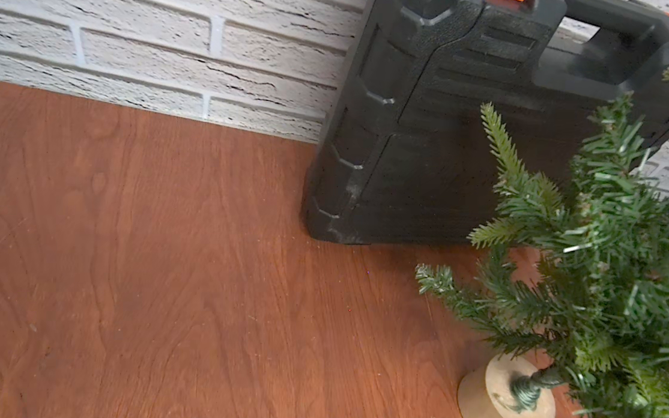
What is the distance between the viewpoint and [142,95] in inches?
20.39

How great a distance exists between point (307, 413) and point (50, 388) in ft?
0.656

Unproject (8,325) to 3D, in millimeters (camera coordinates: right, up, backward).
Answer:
(-257, -87, -311)

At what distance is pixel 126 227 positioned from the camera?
0.397 metres

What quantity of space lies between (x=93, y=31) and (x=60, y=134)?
0.111m

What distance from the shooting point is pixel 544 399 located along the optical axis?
1.190ft

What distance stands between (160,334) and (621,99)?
1.198ft

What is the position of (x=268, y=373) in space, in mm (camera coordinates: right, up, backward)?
(-60, -140, -349)

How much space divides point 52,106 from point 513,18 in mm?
464

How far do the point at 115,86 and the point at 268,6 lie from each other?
20.6cm

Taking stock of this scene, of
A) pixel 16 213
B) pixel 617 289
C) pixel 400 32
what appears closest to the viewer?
pixel 617 289

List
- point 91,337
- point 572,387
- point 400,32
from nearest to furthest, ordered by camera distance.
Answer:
point 572,387, point 400,32, point 91,337

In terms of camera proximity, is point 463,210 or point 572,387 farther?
point 463,210

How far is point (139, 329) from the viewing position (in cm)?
34.0

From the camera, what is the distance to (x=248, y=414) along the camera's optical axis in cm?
32.4

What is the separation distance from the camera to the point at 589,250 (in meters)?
0.211

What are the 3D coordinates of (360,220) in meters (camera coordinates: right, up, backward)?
(0.027, -0.014, -0.422)

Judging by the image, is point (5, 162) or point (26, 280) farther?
point (5, 162)

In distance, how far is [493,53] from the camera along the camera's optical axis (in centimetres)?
30.8

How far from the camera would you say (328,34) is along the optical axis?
1.631 feet

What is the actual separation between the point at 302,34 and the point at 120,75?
0.219 m

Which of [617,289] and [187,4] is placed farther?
[187,4]

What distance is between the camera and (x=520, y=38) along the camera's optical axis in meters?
0.306
